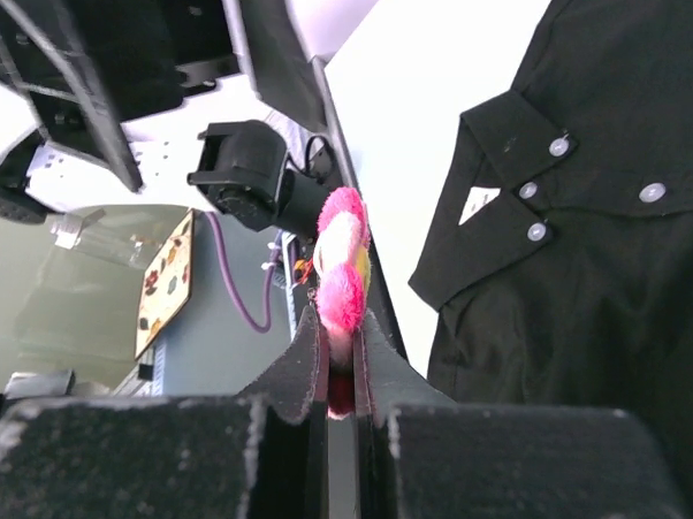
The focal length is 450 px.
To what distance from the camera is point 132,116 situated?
0.652ft

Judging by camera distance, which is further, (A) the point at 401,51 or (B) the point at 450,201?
(A) the point at 401,51

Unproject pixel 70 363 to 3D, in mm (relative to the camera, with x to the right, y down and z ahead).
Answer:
(-933, 350, 1508)

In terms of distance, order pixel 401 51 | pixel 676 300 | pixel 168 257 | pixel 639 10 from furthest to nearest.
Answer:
pixel 168 257, pixel 401 51, pixel 639 10, pixel 676 300

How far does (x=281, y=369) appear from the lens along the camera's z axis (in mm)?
91

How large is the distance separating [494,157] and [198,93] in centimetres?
21.8

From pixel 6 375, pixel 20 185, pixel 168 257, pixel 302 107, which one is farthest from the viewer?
pixel 6 375

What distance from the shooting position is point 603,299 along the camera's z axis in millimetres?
235

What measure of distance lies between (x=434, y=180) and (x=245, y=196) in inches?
6.54

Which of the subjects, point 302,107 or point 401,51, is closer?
point 302,107

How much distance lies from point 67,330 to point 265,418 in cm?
171.3

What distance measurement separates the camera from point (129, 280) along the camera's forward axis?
149.2cm

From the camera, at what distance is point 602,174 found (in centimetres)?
27.7

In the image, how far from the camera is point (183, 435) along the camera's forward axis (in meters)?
0.033

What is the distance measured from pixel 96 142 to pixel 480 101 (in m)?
0.314

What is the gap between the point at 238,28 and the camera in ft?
0.629

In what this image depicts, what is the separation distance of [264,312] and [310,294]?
0.102 metres

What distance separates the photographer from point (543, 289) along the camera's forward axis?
0.920 feet

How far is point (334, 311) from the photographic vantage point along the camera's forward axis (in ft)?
0.365

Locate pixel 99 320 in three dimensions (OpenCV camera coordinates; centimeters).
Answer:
(-83.1, 20.5, 150.5)

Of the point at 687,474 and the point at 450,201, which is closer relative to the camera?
the point at 687,474

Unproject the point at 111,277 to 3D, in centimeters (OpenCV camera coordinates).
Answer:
(-76.8, 6.0, 146.1)

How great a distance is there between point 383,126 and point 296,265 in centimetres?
17.9
